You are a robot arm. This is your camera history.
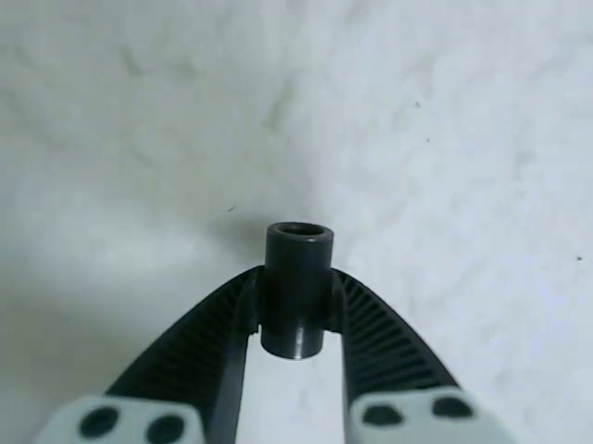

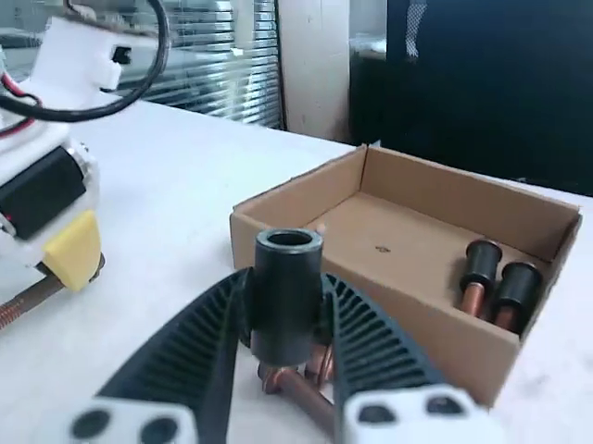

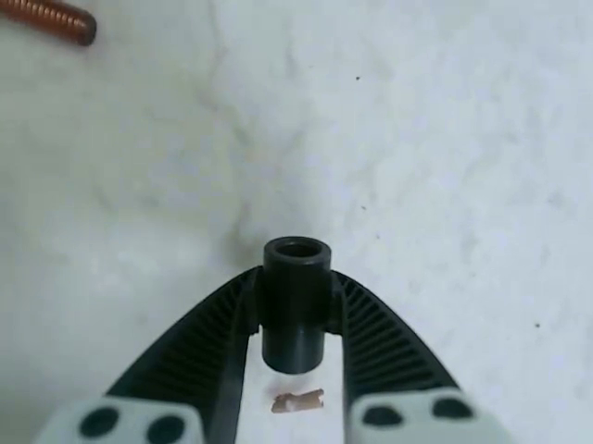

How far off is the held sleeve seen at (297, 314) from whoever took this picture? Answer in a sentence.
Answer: The depth is 11.6 cm.
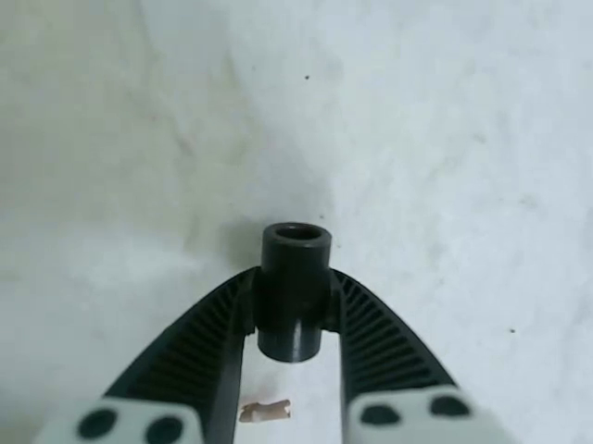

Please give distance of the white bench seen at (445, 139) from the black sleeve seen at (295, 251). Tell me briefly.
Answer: roughly 5.4 cm
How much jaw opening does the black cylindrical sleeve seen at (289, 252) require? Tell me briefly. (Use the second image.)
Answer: Probably around 2.0 cm.
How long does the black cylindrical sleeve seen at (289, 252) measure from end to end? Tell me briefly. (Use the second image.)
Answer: Probably 4.1 cm.
